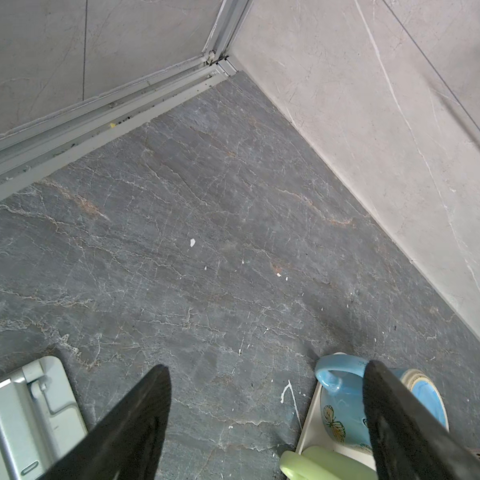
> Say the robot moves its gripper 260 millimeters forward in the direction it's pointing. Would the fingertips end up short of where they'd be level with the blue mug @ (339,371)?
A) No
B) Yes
A)
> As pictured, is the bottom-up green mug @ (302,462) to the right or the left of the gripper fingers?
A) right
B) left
A)
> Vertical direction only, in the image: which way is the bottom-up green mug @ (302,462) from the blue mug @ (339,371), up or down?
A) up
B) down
B)
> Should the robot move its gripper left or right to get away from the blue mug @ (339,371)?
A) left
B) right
A)
